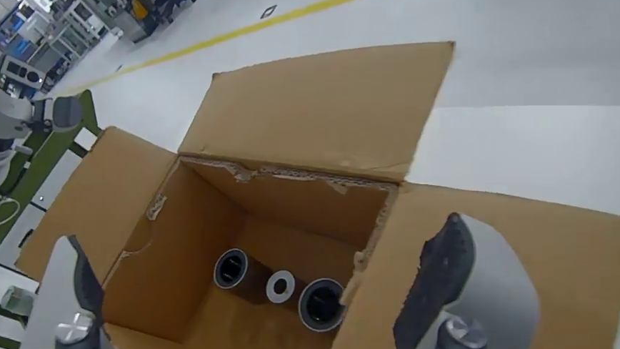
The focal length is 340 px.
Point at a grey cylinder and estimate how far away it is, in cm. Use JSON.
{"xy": [239, 274], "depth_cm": 43.0}
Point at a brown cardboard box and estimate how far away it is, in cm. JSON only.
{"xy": [293, 161], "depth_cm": 30.0}
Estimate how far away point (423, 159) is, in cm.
41.1
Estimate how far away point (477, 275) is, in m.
0.078
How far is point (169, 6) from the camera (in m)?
3.726
